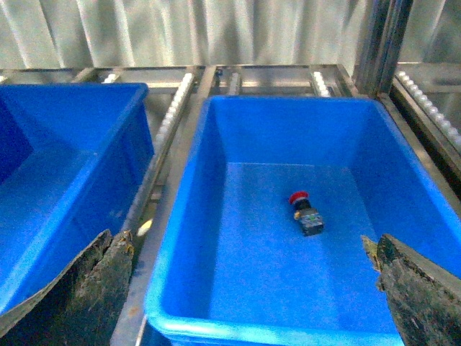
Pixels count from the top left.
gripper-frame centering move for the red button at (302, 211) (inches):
right 4.7; down 9.6
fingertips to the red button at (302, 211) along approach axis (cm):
34.1
